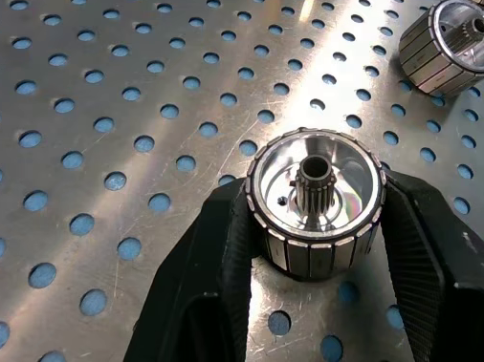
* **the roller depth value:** 3.7 inches
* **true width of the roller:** 1.5 inches
